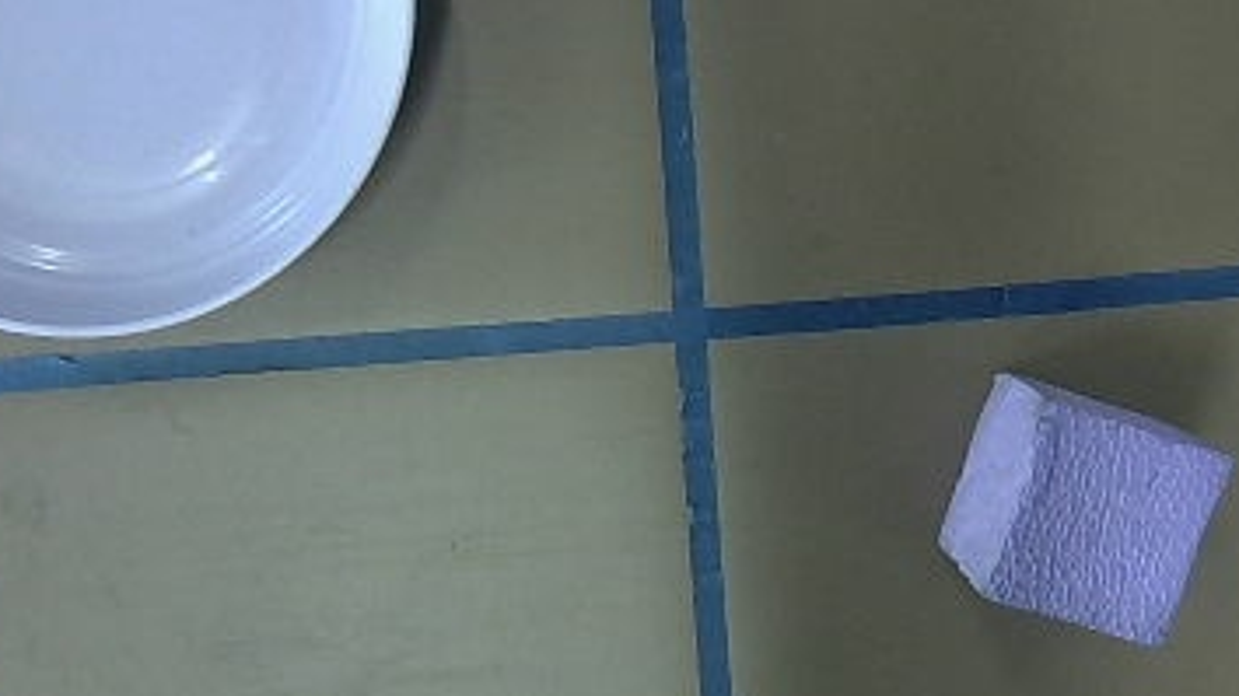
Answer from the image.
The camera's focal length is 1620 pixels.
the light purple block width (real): 0.073 meters
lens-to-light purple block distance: 0.449 meters
